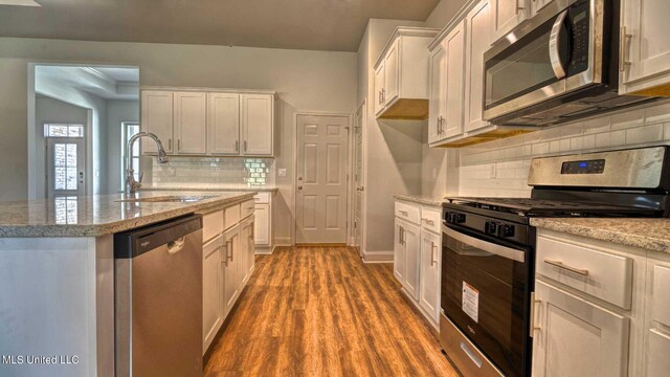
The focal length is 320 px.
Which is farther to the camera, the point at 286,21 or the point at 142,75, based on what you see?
the point at 142,75

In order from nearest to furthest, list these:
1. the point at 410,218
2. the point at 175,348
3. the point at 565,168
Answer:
the point at 175,348 → the point at 565,168 → the point at 410,218

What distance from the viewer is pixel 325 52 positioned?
5074mm

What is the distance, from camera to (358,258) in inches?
169

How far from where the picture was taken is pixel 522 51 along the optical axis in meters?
1.62

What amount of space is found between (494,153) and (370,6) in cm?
245

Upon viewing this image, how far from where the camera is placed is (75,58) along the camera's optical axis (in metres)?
4.84

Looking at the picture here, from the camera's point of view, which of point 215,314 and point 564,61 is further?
point 215,314

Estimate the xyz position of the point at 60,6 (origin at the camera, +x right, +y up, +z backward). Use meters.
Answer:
(-3.31, 2.19, -3.88)

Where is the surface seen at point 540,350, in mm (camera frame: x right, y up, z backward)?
(732, -576, -1146)

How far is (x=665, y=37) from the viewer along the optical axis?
103 centimetres

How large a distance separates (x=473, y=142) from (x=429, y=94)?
2.03 ft

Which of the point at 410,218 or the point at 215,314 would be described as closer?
the point at 215,314

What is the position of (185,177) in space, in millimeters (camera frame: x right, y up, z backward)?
(-2292, 169, -4949)

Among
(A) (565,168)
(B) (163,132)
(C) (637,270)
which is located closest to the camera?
(C) (637,270)

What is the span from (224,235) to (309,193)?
3017mm

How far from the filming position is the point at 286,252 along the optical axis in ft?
15.1

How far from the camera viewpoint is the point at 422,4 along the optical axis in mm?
3717

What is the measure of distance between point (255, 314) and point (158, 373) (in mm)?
1355

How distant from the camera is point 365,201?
400 centimetres

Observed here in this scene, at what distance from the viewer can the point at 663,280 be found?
0.76 m

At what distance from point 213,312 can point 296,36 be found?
397 cm

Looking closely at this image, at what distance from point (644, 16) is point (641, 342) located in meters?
1.04
